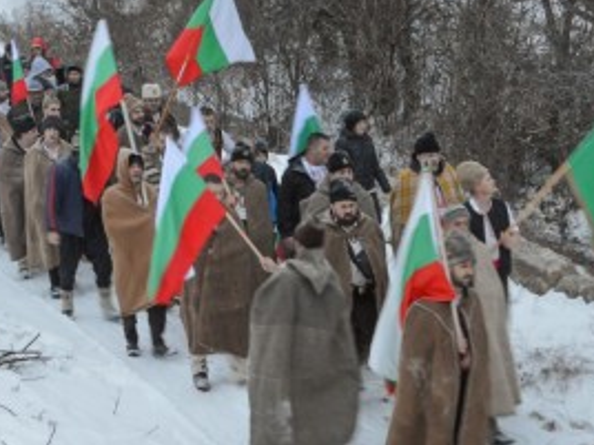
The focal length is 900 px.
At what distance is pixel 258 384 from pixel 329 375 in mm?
519

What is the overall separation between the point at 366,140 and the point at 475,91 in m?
5.95

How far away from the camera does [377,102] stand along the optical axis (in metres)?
18.2

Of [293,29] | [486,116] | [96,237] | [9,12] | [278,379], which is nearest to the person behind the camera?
[278,379]

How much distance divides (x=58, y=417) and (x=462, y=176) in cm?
367

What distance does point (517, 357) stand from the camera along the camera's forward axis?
8.64m

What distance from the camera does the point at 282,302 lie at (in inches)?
253

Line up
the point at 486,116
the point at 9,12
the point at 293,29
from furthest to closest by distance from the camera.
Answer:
the point at 9,12, the point at 293,29, the point at 486,116

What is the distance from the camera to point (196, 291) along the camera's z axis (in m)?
8.20

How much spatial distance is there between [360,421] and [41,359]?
2.86 m

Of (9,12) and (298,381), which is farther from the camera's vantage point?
(9,12)

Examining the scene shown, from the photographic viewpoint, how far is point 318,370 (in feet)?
21.3

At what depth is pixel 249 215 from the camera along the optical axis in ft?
29.0

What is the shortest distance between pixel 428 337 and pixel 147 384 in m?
3.22

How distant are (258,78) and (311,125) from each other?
9751mm

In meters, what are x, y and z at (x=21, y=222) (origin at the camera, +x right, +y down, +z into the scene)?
(-3.33, 0.00, 10.80)

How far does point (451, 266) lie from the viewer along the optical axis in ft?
18.9

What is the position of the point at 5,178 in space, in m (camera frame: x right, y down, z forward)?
(-3.52, -0.53, 10.80)

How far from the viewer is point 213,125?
428 inches

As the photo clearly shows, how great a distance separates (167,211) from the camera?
22.0 ft

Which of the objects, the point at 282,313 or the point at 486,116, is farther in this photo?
the point at 486,116

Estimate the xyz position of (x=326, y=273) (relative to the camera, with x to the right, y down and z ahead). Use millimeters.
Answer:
(216, 369, 6518)
